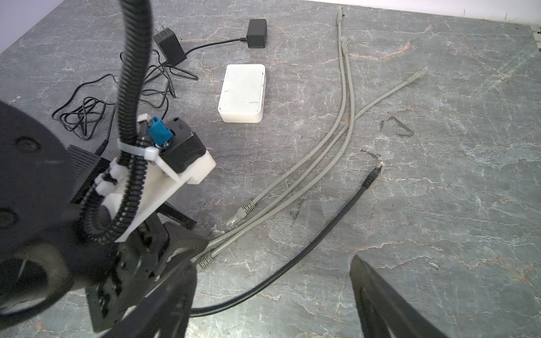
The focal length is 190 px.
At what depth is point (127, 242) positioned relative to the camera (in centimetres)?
14.7

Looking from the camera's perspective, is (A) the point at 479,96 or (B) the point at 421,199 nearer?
(B) the point at 421,199

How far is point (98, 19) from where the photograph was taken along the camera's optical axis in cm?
47.4

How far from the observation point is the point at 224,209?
261 millimetres

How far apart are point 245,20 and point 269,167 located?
348mm

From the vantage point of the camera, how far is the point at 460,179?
0.257 metres

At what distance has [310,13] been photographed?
0.426 metres

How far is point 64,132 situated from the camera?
334 millimetres

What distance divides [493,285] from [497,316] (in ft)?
0.090

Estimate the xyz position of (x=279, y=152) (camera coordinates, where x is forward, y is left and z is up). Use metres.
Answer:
(0.290, -0.009, 0.015)

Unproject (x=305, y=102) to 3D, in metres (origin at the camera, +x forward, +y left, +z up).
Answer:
(0.326, -0.055, 0.097)

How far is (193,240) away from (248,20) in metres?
0.441

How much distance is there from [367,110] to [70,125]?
1.707 ft

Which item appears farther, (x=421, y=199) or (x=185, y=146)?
(x=421, y=199)

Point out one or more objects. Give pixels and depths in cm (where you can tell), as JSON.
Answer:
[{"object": "black cable", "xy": [292, 263]}, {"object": "white switch", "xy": [242, 93], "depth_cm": 31.3}]

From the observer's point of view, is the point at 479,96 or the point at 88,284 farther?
the point at 479,96

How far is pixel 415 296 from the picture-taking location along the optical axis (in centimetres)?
20.9

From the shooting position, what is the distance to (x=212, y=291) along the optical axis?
223mm
